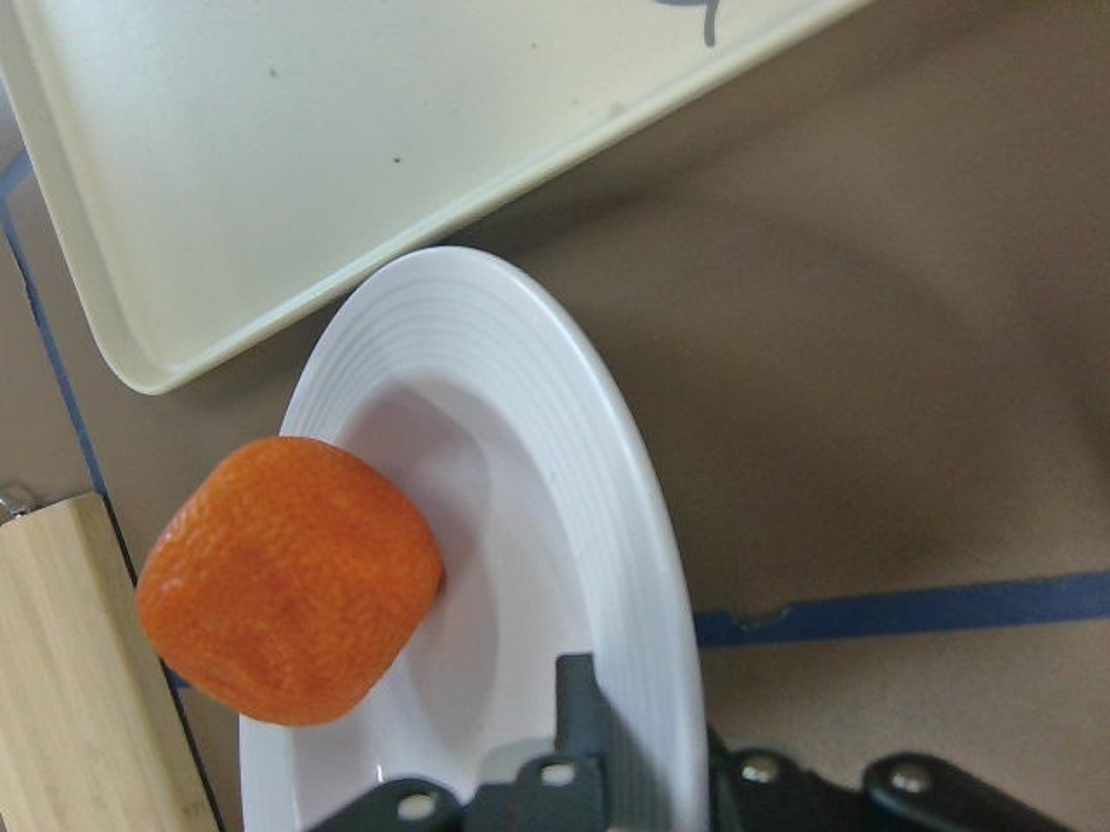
[request] How far is the round plate from me, looking through this camera? Roughly is fine.
[reply] 184 millimeters.
[request] Report the depth value at the orange. Roughly is fine.
[reply] 199 millimeters.
[request] I need the width of the orange. Roughly is fine.
[reply] 68 millimeters.
